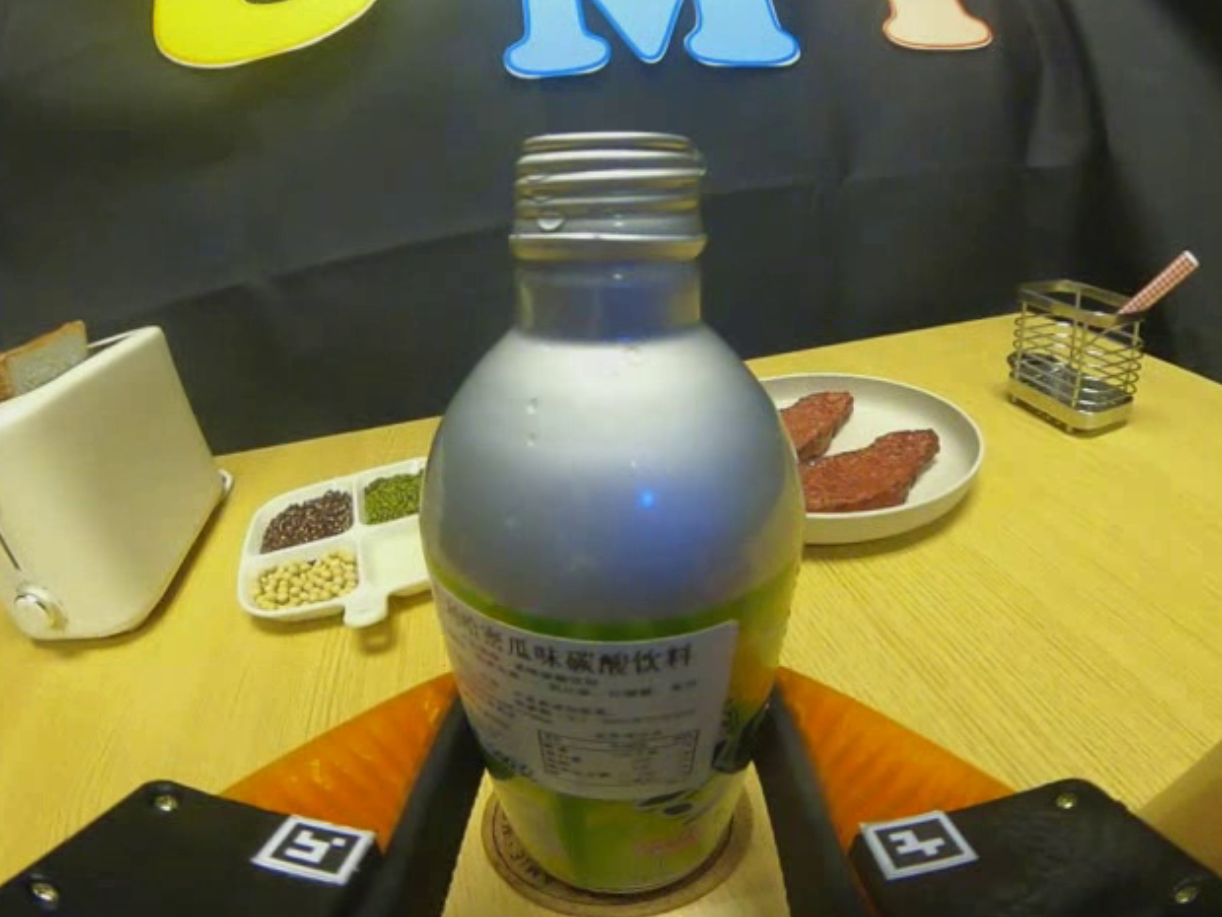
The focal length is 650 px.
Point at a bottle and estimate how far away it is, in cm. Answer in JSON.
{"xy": [608, 484], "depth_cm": 8.2}
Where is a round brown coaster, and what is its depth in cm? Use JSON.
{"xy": [608, 908], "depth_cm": 13.3}
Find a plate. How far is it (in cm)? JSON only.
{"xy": [895, 405], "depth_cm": 41.9}
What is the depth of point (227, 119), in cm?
46.6
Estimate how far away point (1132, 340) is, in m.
0.36
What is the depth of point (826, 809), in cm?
8.1
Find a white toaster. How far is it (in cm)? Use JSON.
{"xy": [73, 474], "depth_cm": 24.4}
